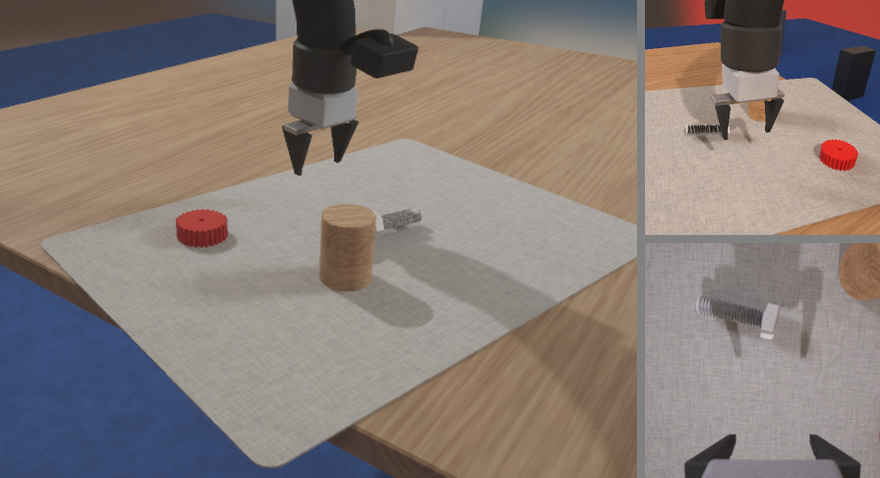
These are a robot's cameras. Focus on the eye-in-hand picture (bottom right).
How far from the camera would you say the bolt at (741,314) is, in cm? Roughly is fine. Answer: 15 cm
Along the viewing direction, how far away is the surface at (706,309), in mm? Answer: 154 mm
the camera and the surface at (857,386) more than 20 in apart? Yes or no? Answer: no
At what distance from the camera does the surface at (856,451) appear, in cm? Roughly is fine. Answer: 19 cm
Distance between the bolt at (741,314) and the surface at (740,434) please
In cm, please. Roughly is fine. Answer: 12 cm
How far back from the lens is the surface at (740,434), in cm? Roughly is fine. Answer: 20 cm
